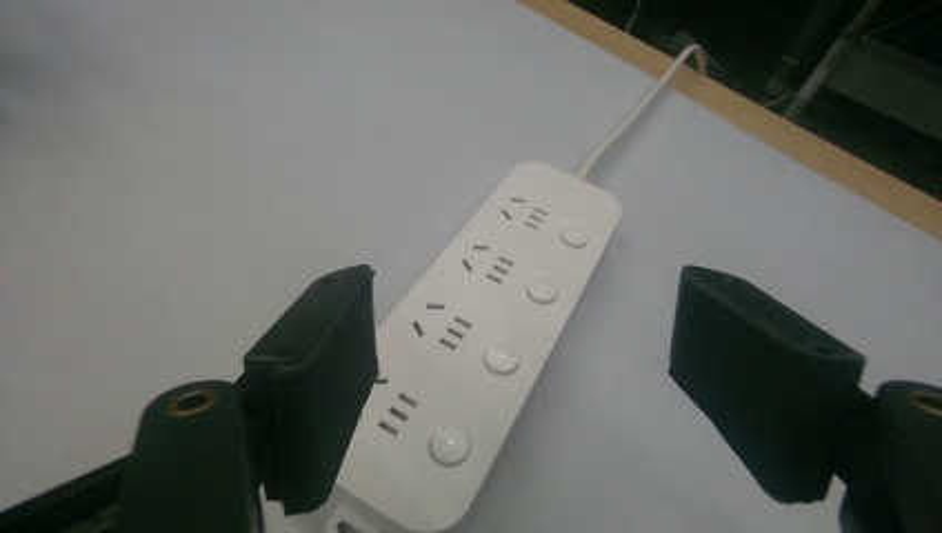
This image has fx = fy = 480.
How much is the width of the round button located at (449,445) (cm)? 1.4 centimetres
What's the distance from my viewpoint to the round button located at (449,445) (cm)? 17.3 centimetres
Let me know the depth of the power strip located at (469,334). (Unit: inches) 8.1 inches
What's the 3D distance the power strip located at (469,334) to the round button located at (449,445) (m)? 0.049 metres
